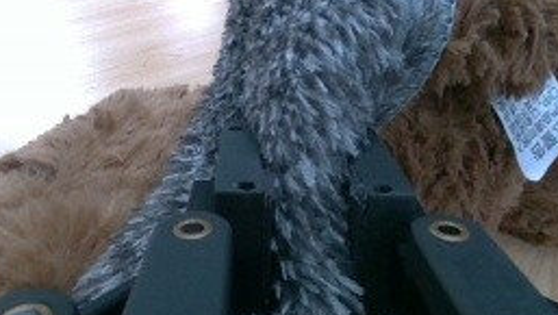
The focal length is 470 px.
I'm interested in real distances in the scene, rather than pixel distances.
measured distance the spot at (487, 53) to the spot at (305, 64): 11 cm
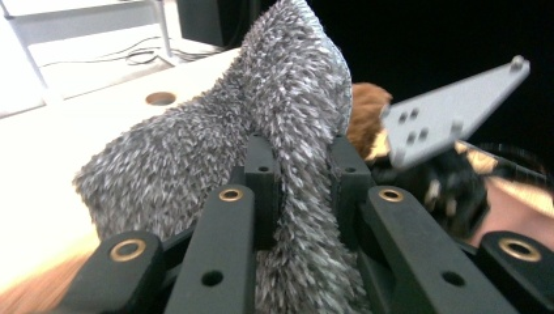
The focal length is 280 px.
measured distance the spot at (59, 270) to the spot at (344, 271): 26 cm
